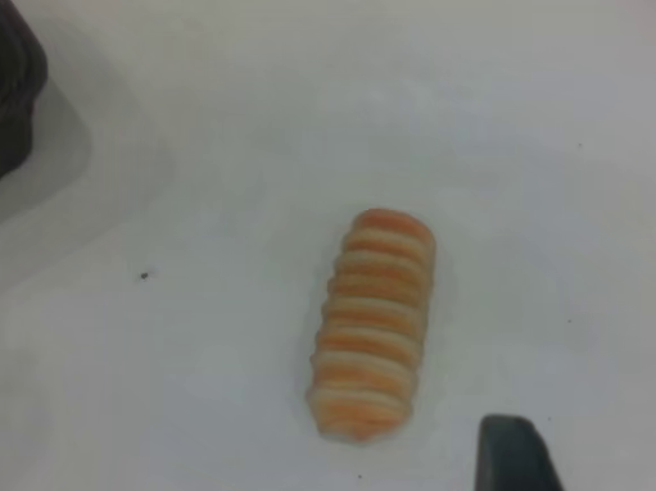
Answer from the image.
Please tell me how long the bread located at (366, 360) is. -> 14.2 centimetres
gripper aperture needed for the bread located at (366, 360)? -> 6.0 centimetres
